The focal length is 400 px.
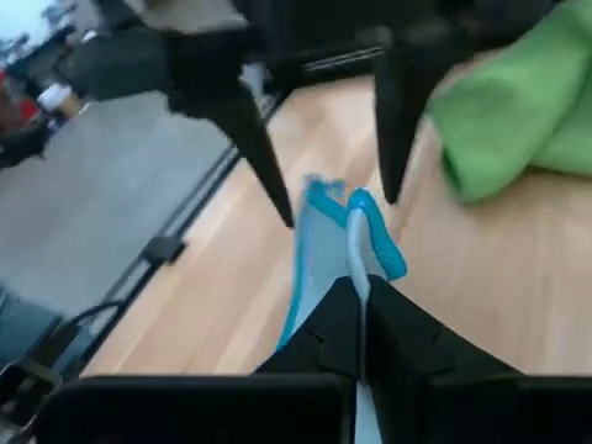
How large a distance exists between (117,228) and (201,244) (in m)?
2.43

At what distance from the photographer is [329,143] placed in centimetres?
39.9

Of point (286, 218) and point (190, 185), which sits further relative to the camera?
point (190, 185)

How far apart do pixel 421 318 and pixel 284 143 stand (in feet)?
1.26

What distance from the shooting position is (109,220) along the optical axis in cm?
273.7

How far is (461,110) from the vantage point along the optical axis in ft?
0.84

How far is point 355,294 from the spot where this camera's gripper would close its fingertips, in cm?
1.7

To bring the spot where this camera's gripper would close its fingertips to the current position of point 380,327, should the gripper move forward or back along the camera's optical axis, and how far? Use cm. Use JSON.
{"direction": "back", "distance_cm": 2.9}

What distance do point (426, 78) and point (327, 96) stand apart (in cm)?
32.0

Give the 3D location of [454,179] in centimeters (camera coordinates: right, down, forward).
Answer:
(10.7, -2.9, 26.5)

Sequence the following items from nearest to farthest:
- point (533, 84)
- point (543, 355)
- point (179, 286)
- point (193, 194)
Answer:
point (543, 355)
point (533, 84)
point (179, 286)
point (193, 194)

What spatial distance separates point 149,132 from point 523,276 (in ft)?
12.42

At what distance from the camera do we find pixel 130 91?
0.15 meters

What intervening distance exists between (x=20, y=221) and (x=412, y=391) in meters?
4.28

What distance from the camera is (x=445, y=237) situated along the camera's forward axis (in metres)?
0.25

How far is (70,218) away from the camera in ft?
10.10

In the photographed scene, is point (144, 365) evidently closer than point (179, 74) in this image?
No

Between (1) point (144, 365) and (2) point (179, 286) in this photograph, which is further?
(2) point (179, 286)

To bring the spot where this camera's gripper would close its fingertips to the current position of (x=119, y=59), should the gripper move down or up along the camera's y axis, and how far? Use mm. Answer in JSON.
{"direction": "up", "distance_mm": 77}

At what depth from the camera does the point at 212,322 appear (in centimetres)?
30.4

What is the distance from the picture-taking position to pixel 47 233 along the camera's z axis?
3101 mm

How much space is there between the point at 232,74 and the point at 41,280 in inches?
115.63

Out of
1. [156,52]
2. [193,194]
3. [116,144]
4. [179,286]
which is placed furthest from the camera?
[116,144]

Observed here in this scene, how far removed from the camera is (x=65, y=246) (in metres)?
2.78

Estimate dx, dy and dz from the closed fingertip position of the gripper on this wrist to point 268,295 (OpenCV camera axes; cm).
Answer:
(-3.6, 3.5, 18.8)

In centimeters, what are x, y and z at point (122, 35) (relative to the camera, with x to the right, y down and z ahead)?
(-6.3, -6.8, 14.7)

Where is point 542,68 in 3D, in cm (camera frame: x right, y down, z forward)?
(14.8, -9.3, 23.3)
